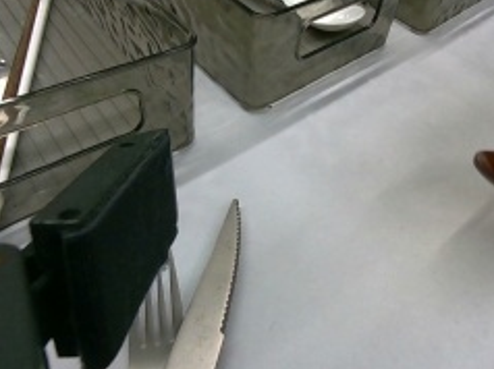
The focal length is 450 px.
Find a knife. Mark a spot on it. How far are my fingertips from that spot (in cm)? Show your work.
Where the fingertips would meet: pixel (343, 152), depth ≈ 11.4 cm
Knife: pixel (196, 349), depth ≈ 19.5 cm
Forward = object depth - fingertip depth = 19.5 - 11.4 = 8.1 cm
Right of the fingertips ≈ -5.7 cm
Down from the fingertips ≈ 9.1 cm
Total distance = √(forward² + right² + down²) = √(8.1² + (-5.7)² + 9.1²) = 13.5 cm
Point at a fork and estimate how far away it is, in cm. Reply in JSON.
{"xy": [156, 324], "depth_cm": 19.8}
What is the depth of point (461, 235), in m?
0.26
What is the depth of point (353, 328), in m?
0.21
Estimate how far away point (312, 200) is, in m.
0.26
